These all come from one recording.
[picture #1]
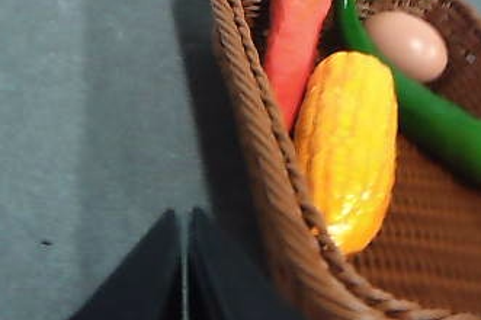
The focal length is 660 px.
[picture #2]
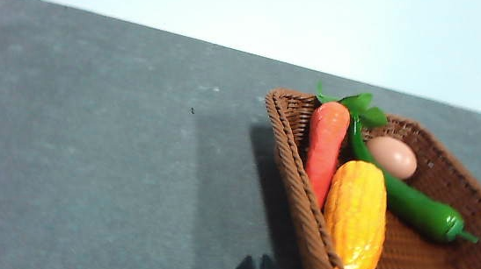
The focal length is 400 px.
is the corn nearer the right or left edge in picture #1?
right
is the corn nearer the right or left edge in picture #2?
right
